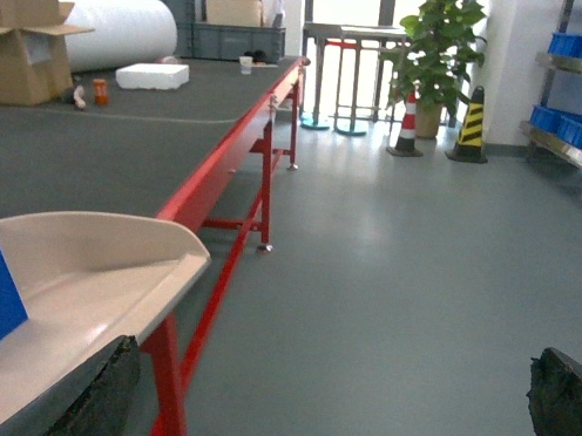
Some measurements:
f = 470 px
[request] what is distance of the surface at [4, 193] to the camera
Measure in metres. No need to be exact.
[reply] 0.92
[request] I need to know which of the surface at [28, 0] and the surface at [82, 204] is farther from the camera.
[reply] surface at [28, 0]
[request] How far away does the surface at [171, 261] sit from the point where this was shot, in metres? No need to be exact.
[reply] 0.39
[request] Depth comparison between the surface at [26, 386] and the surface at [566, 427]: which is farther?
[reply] surface at [26, 386]
